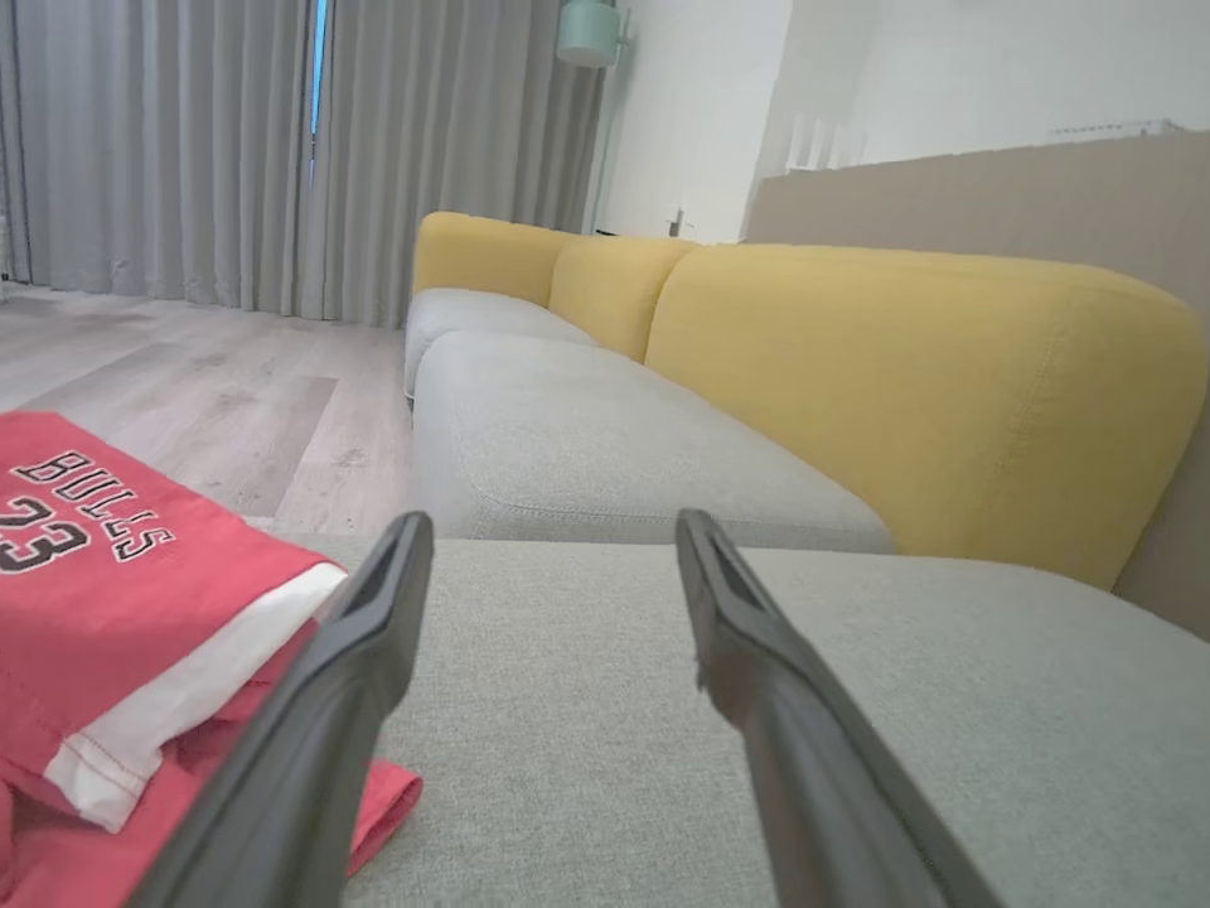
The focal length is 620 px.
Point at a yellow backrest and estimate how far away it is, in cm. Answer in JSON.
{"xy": [978, 382], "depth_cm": 72.6}
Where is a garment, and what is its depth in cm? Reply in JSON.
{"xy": [30, 626], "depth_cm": 18.4}
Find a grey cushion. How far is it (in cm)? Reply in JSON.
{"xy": [569, 445], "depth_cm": 74.5}
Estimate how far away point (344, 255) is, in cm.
333.7
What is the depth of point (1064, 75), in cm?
119.7
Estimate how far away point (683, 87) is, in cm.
231.8
